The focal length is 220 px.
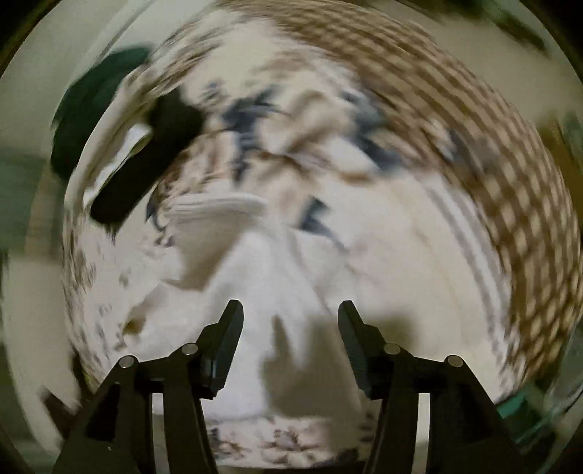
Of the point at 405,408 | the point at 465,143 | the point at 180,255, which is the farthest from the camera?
the point at 180,255

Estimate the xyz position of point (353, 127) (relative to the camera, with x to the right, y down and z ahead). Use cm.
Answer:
(6.3, -12.4, 20.3)

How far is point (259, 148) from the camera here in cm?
24.8

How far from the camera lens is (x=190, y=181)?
29.4cm

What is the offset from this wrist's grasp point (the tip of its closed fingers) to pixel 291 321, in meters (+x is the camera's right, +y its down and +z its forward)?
(-0.003, 0.037, 0.089)

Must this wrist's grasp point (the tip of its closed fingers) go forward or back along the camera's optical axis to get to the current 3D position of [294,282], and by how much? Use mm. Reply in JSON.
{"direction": "forward", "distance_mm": 92}

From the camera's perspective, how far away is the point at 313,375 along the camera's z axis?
205 millimetres

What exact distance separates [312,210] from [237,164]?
0.118 metres

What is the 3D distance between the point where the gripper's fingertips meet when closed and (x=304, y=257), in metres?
0.095

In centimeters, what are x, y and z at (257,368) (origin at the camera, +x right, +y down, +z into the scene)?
(-4.0, 13.8, 22.9)

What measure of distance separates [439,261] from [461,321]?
0.199 feet

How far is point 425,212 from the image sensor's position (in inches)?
6.77

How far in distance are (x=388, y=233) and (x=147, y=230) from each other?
0.369 meters

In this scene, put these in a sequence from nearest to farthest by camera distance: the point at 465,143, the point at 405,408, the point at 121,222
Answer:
the point at 405,408
the point at 465,143
the point at 121,222

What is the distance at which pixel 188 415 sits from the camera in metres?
0.045

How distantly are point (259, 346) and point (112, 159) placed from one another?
1.307 feet

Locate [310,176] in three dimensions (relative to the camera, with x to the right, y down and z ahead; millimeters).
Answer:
(18, -73, 220)

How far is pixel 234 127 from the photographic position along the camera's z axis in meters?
0.269

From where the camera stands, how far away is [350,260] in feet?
0.656

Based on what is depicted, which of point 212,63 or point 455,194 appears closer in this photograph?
point 455,194

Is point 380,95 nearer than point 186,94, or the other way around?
point 380,95

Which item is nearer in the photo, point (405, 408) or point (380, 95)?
point (405, 408)

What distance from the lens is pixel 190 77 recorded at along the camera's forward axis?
1.222 feet

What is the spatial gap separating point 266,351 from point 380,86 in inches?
12.68

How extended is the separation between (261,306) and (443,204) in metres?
0.207

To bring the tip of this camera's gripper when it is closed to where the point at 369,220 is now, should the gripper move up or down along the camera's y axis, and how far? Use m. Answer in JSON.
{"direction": "up", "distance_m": 0.061}

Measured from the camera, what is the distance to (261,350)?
22.8 centimetres
